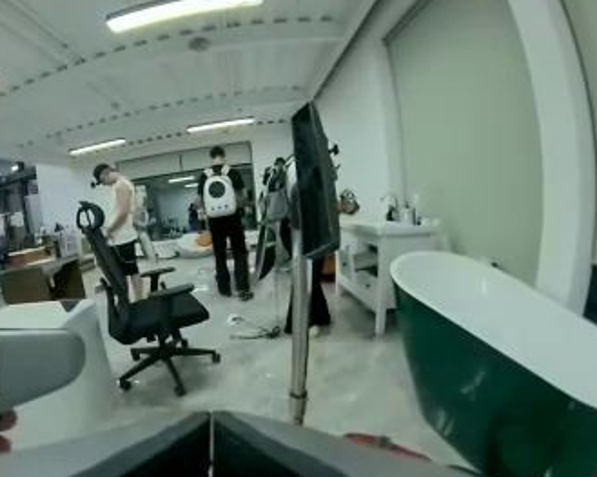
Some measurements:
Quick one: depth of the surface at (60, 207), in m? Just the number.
3.692
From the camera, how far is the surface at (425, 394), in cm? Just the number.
114.1
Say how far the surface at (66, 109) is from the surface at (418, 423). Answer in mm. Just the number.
5094
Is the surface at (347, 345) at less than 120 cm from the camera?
no
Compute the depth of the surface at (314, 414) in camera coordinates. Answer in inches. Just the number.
47.8
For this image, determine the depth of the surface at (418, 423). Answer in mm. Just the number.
1147
